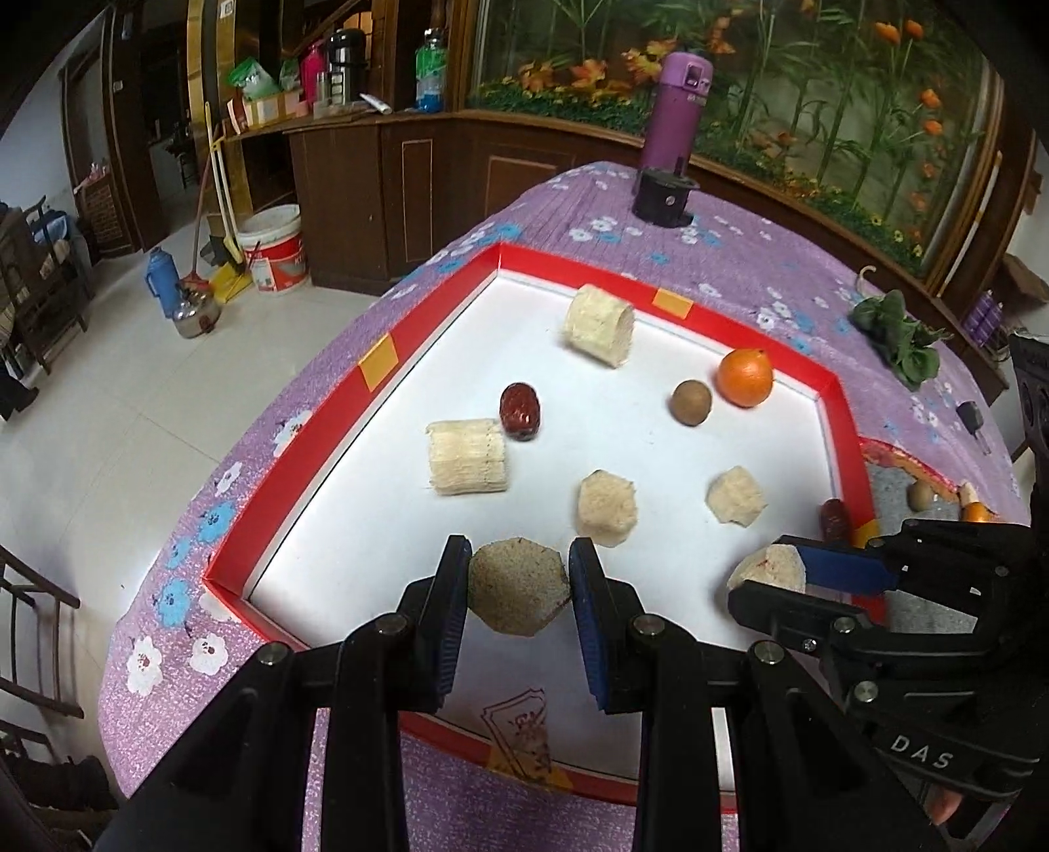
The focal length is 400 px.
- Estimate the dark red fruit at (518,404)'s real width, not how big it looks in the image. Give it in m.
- 0.017 m
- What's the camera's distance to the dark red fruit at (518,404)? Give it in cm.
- 17.2 cm
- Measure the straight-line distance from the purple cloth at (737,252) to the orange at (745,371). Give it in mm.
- 298 mm
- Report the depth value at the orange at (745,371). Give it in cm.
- 19.7 cm
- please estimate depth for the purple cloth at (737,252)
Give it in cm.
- 38.9 cm
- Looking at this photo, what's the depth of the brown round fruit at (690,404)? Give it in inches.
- 7.3 in
